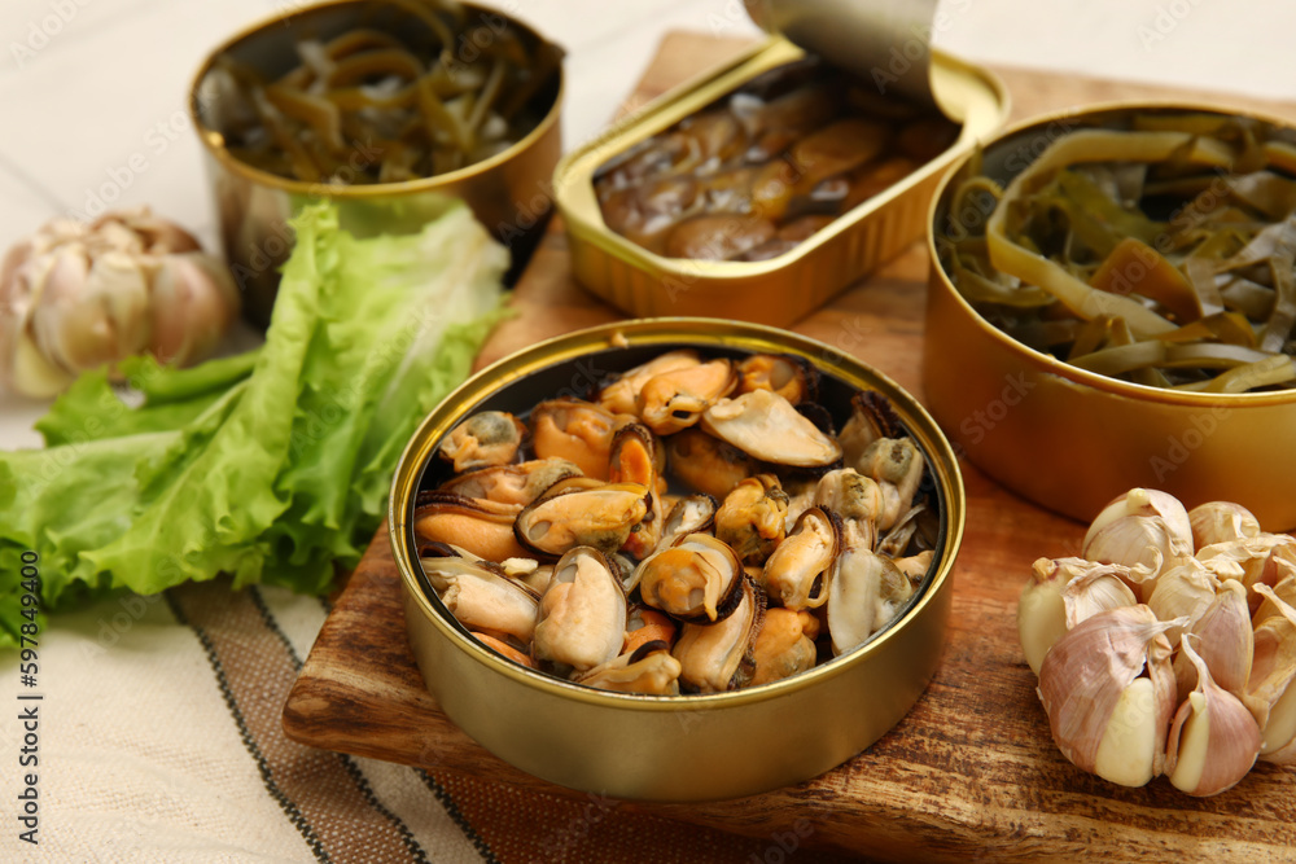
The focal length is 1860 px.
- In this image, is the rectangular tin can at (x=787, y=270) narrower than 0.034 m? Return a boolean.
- False
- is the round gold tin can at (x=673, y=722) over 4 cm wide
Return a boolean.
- True
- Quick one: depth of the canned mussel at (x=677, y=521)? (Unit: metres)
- 0.341 m.
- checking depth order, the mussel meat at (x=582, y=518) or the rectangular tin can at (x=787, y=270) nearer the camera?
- The mussel meat.
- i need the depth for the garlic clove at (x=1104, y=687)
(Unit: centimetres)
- 31.1 cm.
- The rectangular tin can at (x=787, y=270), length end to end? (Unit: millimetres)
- 104 mm.
